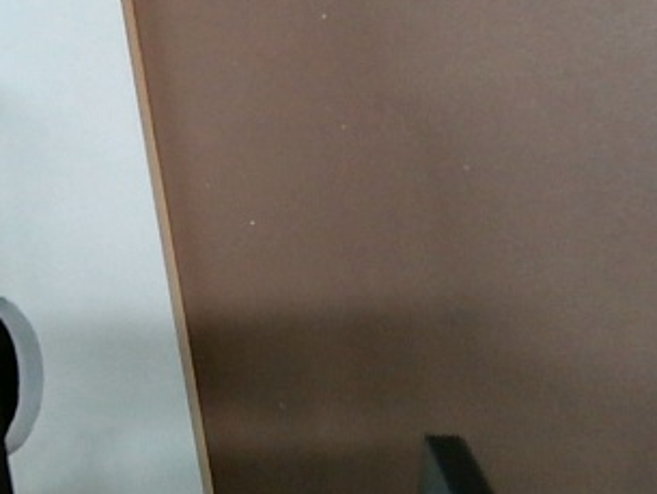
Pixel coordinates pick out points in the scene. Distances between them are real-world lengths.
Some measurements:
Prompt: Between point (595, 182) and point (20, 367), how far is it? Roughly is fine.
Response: I'd say 18 centimeters.

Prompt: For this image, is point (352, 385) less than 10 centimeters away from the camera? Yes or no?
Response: No.

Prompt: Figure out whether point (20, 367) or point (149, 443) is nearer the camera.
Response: Looks like point (20, 367).

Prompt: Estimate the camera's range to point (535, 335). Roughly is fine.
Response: It's about 28 centimeters away.

